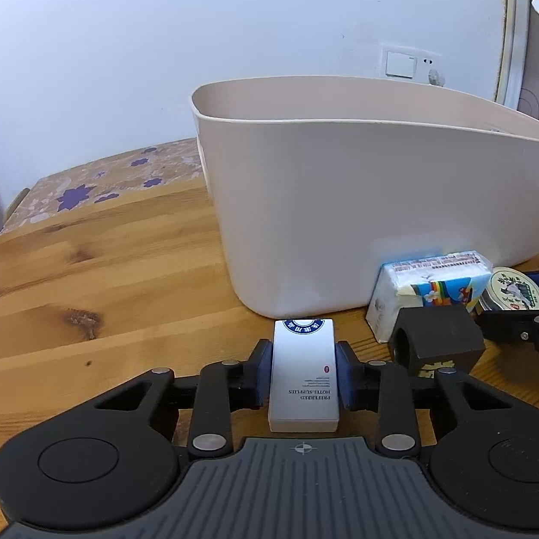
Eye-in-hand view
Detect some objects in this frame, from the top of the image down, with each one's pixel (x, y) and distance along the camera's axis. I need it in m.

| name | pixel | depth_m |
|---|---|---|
| white wall switch | [398, 64] | 0.542 |
| tissue box | [459, 278] | 0.155 |

